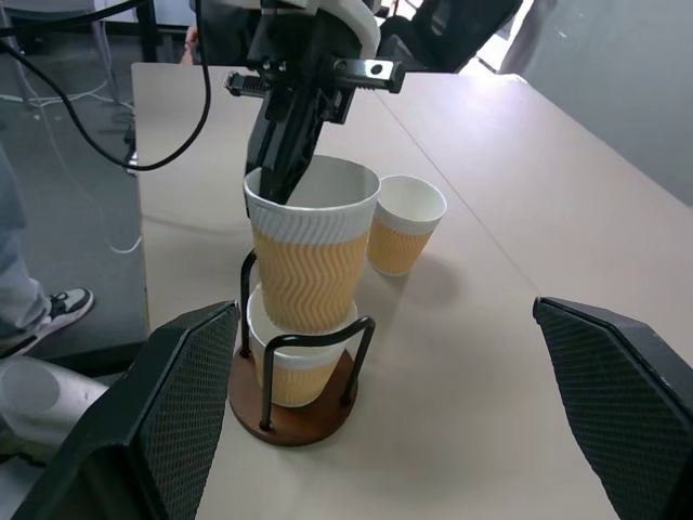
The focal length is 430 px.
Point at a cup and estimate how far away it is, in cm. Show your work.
Pixel: (413, 206)
Opposite edges: (396, 274), (417, 179)
Apparent size = sqrt((417 - 396)^2 + (274 - 179)^2) = 97 px
Real size: about 10.0 cm
Depth = focal length * real size / apparent size = 430 * 10.0 / 97 = 44.3 cm
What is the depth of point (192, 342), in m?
0.08
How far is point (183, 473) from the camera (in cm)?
6.9
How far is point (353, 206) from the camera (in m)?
0.20
